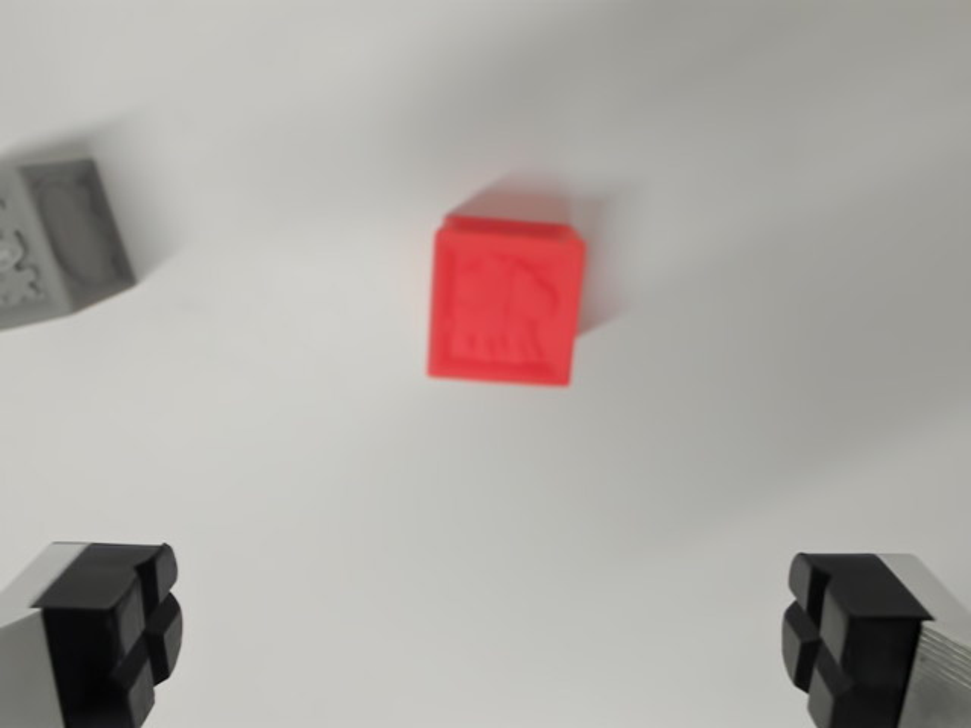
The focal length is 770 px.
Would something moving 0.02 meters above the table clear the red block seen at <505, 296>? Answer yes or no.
No

